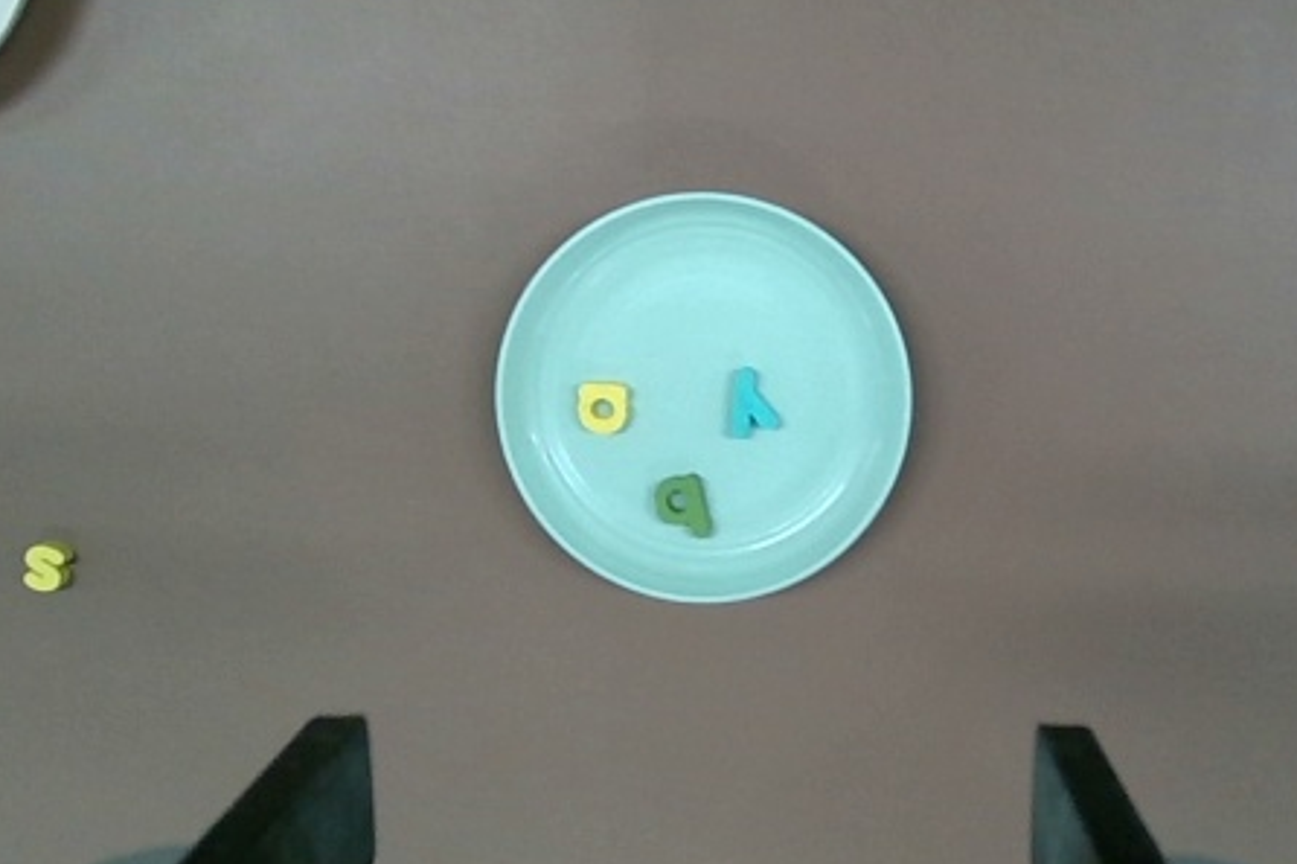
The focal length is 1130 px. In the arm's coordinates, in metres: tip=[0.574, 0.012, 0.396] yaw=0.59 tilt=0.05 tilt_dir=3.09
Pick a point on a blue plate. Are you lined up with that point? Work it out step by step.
Blue plate: at (751, 336)
Spot straight below the gripper: (789, 391)
Error right in the picture ≈ -0.018 m
Error up in the picture ≈ 0.027 m
Picture right, in the arm's axes = (cos(yaw), sin(yaw)) = (cos(0.59), sin(0.59)) = (0.831, 0.556)
Picture up, in the arm's axes = (-sin(yaw), cos(yaw)) = (-0.556, 0.831)
Move = error right × picture right + error up × picture up = -0.018 × (0.831, 0.556) + 0.027 × (-0.556, 0.831) = (-0.030, 0.012) m
Target = tip + move = (0.574, 0.012) + (-0.030, 0.012) = (0.544, 0.024) m
Distance to move = √((-0.030)² + 0.012²) = 0.032 m
Lined up (within 0.02 m)? 0.032 ≥ 0.02, so no
